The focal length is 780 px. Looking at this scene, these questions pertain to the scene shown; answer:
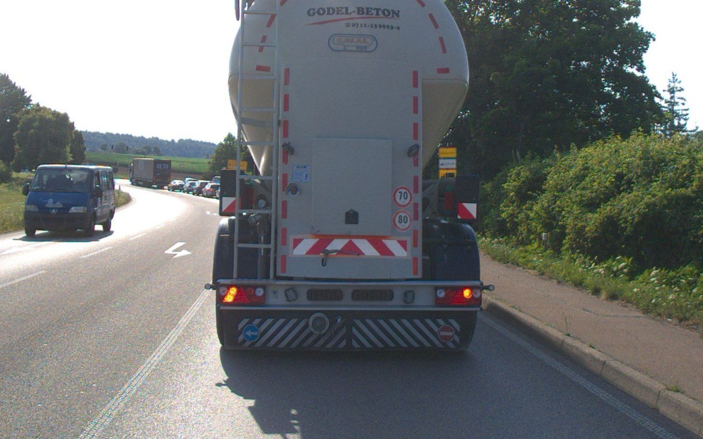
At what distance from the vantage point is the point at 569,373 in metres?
6.93

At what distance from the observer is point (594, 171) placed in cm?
1531

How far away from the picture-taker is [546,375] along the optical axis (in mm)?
6768

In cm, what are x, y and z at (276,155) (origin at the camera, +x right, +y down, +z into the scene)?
(-79, -64, 822)

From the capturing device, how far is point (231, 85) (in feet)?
25.6

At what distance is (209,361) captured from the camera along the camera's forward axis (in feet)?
23.1

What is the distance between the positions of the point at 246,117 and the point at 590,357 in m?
4.08

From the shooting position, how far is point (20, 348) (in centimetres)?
752

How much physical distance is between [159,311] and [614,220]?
7513 mm

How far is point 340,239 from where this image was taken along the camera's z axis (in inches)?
279

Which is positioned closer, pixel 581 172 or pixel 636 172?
pixel 636 172

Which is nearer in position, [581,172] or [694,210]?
[694,210]

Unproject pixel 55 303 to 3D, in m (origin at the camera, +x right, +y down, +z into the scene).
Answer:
(-3.92, 1.06, 10.29)

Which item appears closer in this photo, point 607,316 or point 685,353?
point 685,353

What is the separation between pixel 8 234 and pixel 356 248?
2019 cm

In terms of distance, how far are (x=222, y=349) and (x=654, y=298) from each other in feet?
18.7

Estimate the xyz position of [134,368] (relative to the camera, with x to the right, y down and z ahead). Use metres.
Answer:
(-1.90, 1.24, 6.83)

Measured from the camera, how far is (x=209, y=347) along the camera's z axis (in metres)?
7.64

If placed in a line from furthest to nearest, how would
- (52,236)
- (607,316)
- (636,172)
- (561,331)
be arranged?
1. (52,236)
2. (636,172)
3. (607,316)
4. (561,331)

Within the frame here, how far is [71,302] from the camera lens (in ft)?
34.6

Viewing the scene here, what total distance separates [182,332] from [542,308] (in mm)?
4465

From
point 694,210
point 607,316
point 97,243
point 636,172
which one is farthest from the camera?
point 97,243

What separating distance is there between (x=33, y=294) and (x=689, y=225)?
30.5 feet
